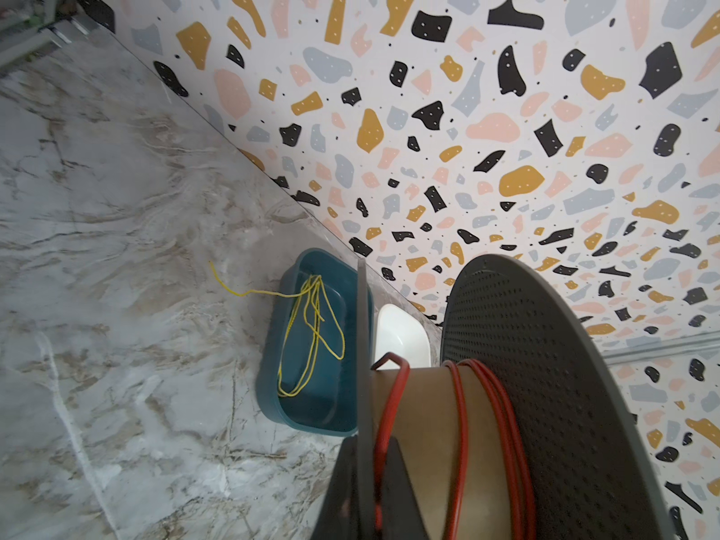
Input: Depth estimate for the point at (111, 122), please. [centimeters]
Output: 38.8cm
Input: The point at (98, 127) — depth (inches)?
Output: 14.8in
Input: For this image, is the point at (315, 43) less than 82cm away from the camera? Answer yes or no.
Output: Yes
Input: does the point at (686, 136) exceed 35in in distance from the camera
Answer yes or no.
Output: No
